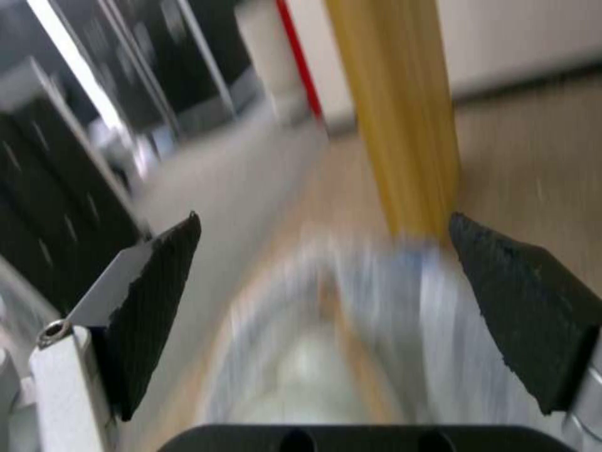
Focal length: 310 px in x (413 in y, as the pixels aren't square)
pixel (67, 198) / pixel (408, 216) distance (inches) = 53.3
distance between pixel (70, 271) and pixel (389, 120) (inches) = 53.6
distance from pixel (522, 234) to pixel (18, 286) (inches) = 63.8
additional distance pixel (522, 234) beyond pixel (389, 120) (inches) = 3.4
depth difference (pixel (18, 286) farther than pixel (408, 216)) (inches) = 19.9
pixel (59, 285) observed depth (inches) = 48.4
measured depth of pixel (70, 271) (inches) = 49.6
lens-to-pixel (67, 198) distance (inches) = 49.5
